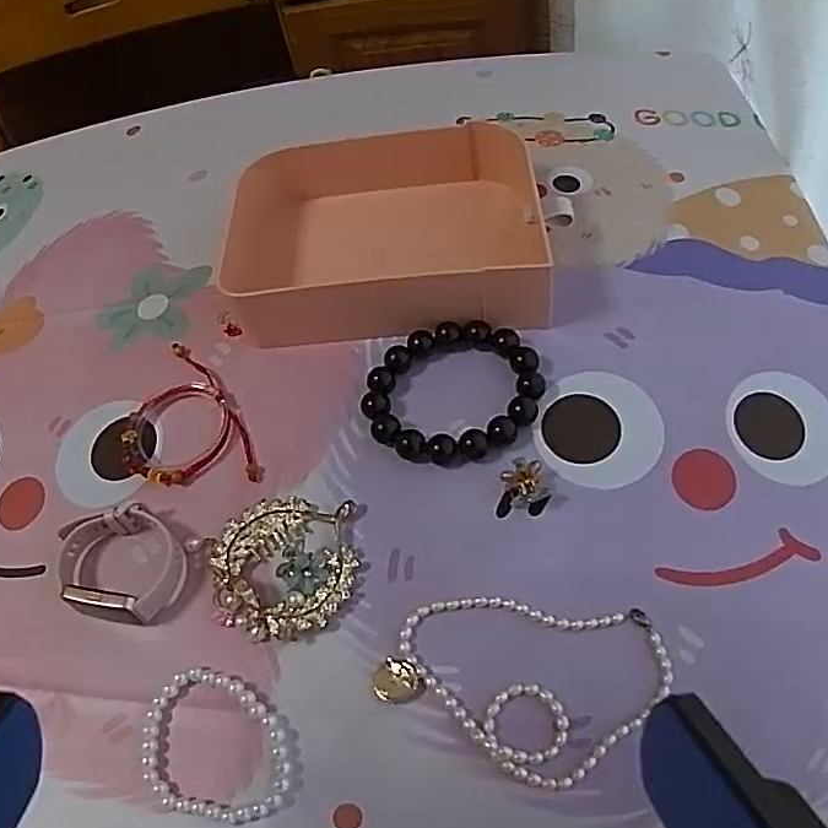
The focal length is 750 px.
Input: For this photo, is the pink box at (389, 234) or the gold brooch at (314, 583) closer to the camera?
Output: gold brooch
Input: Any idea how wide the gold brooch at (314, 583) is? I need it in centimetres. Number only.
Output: 7.2
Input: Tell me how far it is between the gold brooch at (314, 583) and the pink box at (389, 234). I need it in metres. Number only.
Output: 0.225
